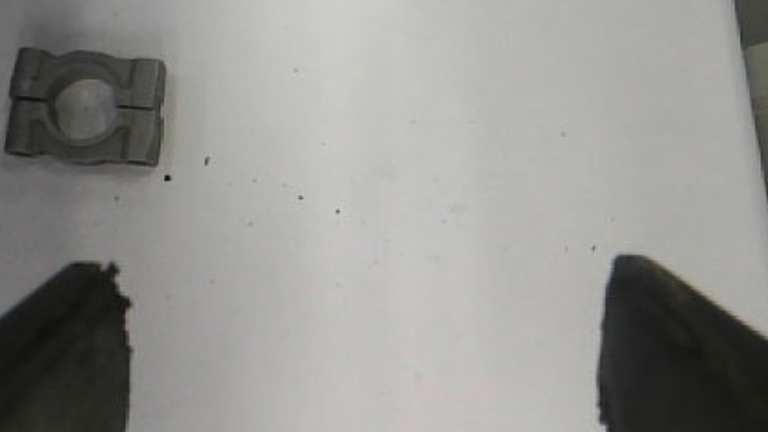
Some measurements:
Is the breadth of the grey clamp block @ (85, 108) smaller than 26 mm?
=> No.
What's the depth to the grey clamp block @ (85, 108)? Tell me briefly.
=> 326 mm, roughly.
